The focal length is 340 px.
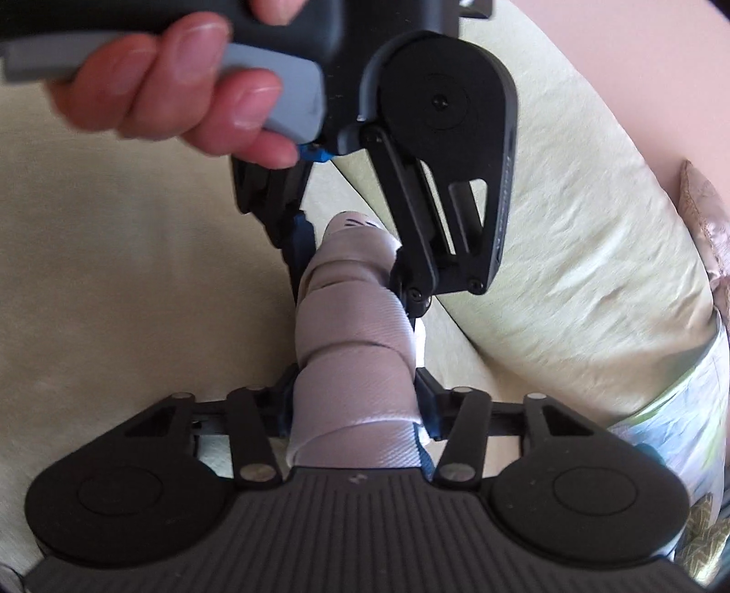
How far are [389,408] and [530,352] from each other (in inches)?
19.98

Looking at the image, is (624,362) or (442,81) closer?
(442,81)

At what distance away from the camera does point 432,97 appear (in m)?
0.08

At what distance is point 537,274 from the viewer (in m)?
0.46

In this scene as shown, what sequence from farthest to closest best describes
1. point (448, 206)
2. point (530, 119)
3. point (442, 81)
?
1. point (530, 119)
2. point (448, 206)
3. point (442, 81)

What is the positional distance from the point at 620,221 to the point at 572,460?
524 millimetres

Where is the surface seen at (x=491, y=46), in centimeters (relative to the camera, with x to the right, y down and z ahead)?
(19.4, -35.5, 36.8)

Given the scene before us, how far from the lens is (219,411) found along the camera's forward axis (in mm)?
76

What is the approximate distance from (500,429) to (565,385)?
0.54 metres

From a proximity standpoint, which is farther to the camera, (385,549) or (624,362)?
(624,362)

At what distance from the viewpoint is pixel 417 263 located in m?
0.13

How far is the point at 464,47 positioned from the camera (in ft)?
0.23

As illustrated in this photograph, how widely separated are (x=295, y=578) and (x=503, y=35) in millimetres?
568

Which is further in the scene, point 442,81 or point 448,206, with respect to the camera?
point 448,206

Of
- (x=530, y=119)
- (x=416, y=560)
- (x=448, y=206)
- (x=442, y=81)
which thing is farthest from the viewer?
(x=530, y=119)

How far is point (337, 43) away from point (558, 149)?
45.6 cm

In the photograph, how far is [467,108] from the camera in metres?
0.08

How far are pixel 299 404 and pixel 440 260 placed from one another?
3.18 inches

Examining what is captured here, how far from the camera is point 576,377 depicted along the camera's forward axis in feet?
1.57

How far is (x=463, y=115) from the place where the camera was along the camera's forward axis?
0.273ft

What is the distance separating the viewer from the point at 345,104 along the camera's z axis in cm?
9.2

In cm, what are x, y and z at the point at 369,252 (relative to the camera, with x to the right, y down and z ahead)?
(0.5, -1.6, 13.4)

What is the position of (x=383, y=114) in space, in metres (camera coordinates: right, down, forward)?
(0.009, -0.055, 0.095)
